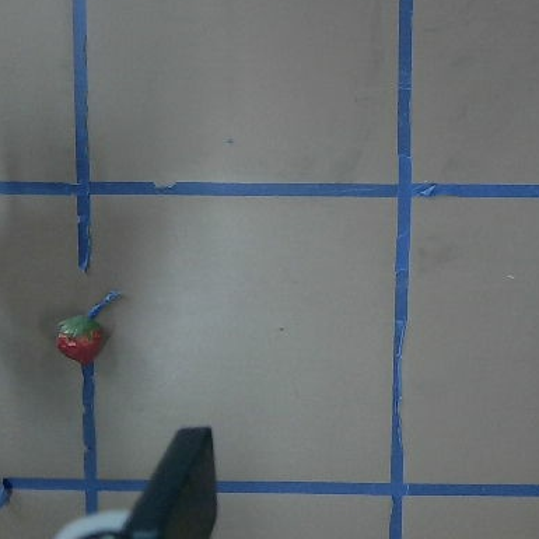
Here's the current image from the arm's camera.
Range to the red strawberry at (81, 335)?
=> The camera is 478 mm from the red strawberry at (81, 335).
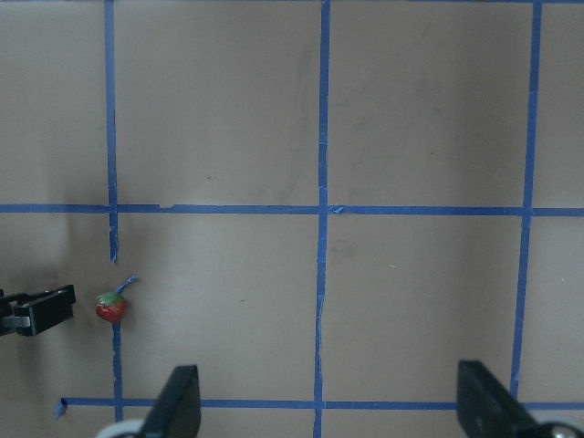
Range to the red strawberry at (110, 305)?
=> The camera is 477 mm from the red strawberry at (110, 305).
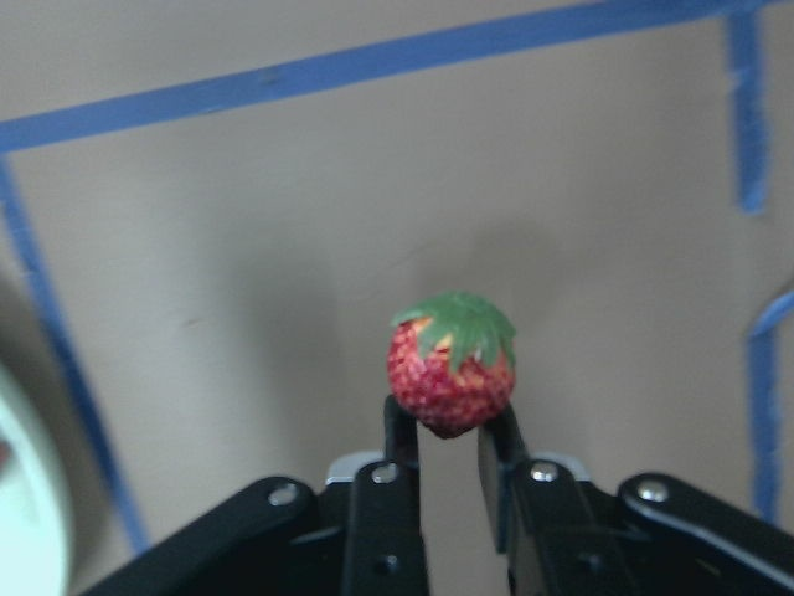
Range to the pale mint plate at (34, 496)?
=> The camera is 213 mm from the pale mint plate at (34, 496).
